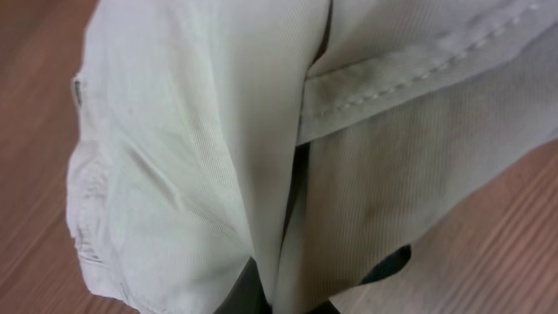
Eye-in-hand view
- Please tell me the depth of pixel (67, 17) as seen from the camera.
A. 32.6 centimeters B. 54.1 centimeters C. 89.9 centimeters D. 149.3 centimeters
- A. 32.6 centimeters
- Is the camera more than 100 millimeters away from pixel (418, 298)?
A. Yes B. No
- A. Yes
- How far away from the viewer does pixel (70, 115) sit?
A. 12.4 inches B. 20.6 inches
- A. 12.4 inches
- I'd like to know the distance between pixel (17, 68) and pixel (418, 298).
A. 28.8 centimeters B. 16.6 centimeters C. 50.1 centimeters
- C. 50.1 centimeters
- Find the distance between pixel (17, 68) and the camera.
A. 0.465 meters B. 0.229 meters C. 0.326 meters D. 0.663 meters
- C. 0.326 meters
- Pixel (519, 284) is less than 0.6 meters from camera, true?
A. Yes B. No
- A. Yes
